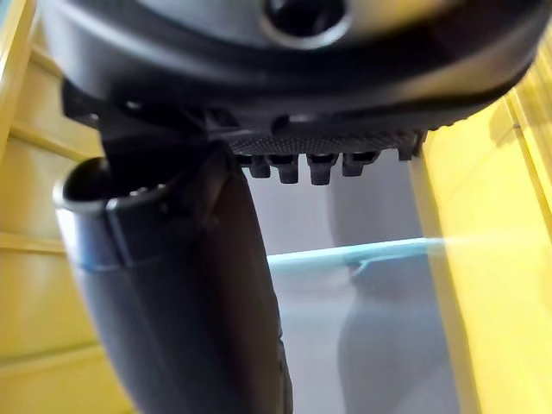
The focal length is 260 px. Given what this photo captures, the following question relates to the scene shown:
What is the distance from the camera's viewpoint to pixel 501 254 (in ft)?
0.718

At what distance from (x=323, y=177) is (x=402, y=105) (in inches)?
3.20

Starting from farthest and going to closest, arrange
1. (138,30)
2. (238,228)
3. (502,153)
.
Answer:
1. (502,153)
2. (238,228)
3. (138,30)

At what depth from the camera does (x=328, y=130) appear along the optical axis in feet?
0.214

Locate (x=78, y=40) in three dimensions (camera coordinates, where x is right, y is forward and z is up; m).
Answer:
(-0.036, 0.046, 0.030)

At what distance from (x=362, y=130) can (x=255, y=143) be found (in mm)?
29

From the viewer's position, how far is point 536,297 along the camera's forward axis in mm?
174

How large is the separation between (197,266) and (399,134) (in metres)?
0.062

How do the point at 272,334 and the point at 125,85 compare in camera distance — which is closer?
the point at 125,85

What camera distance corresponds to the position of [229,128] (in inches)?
2.38

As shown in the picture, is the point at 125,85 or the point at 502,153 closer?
the point at 125,85

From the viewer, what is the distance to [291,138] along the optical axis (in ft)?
0.227

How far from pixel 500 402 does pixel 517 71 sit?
13.34 inches

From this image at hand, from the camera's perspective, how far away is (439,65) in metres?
0.049

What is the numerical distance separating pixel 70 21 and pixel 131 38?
0.011 m

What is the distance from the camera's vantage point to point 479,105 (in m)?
0.062

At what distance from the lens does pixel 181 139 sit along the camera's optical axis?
0.058 metres

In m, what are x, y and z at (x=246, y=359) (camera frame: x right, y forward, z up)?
(-0.009, 0.065, -0.037)

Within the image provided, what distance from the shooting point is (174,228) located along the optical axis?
0.155ft

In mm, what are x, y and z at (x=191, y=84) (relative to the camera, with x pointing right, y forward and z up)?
(-17, 48, 24)

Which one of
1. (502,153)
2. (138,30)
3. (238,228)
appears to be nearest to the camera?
(138,30)
